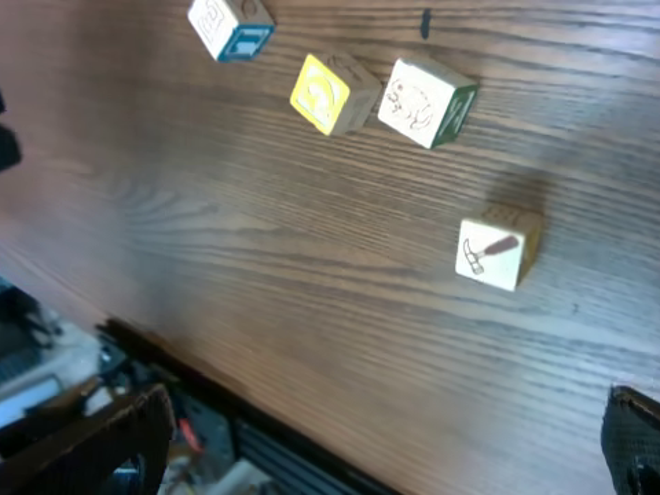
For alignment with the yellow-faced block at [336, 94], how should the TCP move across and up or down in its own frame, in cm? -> You'd move 2.5 cm left and 4.8 cm up.
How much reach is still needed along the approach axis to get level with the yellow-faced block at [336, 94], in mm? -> Still 157 mm.
